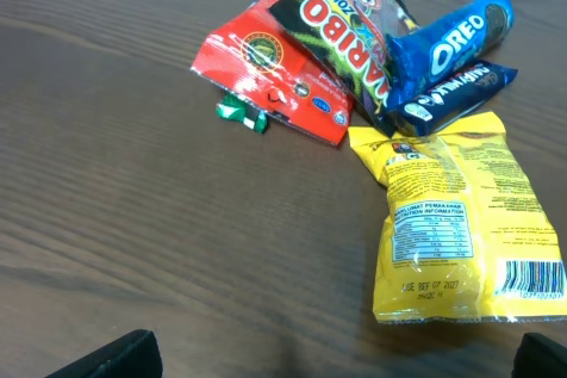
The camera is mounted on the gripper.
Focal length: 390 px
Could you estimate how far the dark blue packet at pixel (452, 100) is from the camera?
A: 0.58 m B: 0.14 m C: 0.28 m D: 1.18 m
C
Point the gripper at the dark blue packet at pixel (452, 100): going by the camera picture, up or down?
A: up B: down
A
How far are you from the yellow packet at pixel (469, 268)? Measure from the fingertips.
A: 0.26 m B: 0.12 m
B
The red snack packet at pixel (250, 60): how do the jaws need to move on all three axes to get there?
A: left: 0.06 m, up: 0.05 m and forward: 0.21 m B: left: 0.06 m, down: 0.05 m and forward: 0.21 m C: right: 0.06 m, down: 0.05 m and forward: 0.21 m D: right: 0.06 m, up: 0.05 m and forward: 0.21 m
A
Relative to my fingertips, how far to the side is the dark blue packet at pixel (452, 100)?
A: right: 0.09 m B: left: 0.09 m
A
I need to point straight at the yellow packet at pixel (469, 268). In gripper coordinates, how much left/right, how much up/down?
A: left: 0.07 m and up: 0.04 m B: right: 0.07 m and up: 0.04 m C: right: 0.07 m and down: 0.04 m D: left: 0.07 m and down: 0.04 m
C
